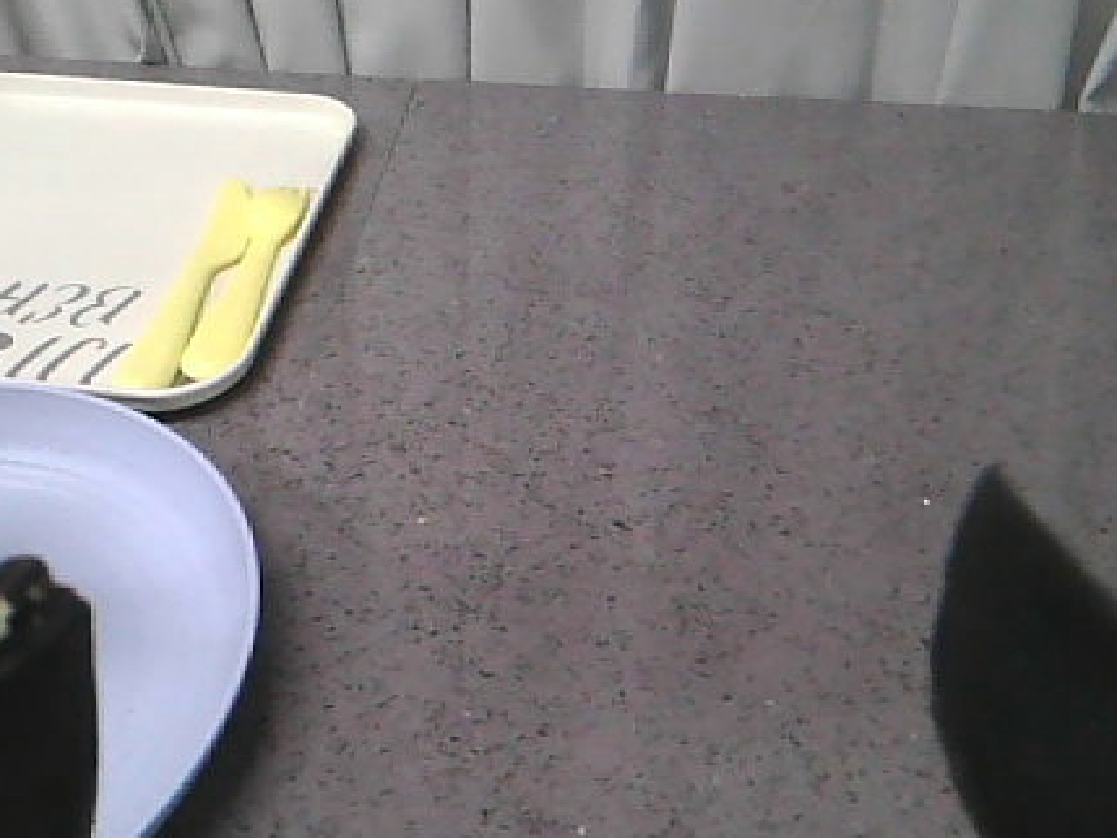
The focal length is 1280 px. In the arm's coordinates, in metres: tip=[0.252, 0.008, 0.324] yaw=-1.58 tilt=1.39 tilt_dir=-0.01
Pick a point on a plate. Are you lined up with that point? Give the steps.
Plate: at (152, 555)
Where the gripper would land if lowered vertically: below the image
Offset right in the image ≈ -0.112 m
Offset up in the image ≈ 0.219 m
Image right, in the arm's axes = (cos(yaw), sin(yaw)) = (cos(-1.58), sin(-1.58)) = (-0.009, -1.000)
Image up, in the arm's axes = (-sin(yaw), cos(yaw)) = (1.000, -0.009)
Move = offset right * image right + offset up * image up = -0.112 * (-0.009, -1.000) + 0.219 * (1.000, -0.009) = (0.220, 0.110) m
Target = tip + move = (0.252, 0.008) + (0.220, 0.110) = (0.472, 0.118) m
Distance to move = sqrt(0.220^2 + 0.110^2) = 0.246 m
Lined up (within 0.02 m)? 0.246 >= 0.02, so no
